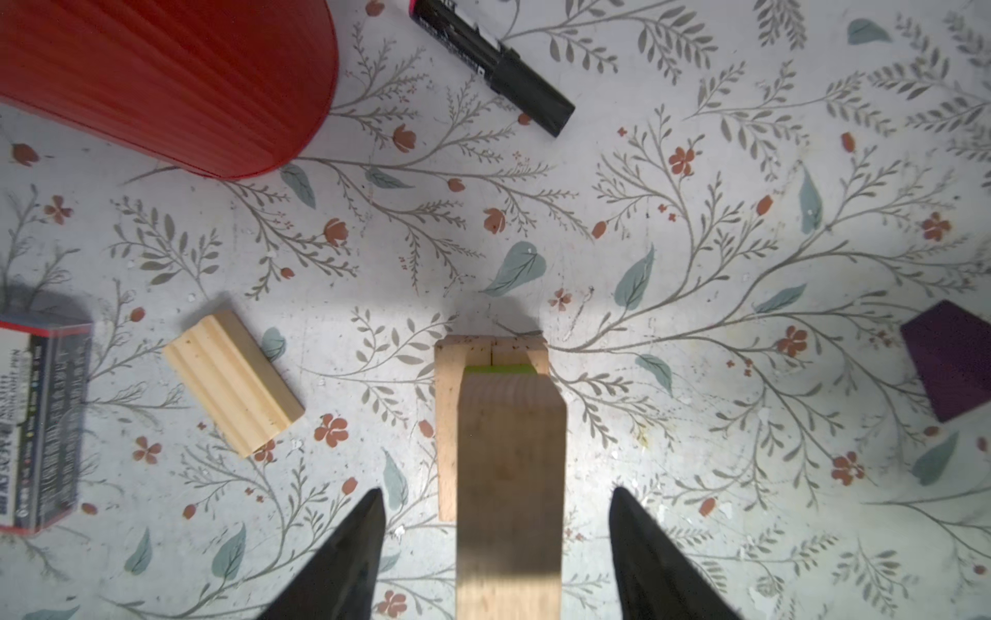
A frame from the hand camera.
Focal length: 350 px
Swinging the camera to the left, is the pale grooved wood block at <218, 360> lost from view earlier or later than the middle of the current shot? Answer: later
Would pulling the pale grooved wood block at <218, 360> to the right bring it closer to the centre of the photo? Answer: yes
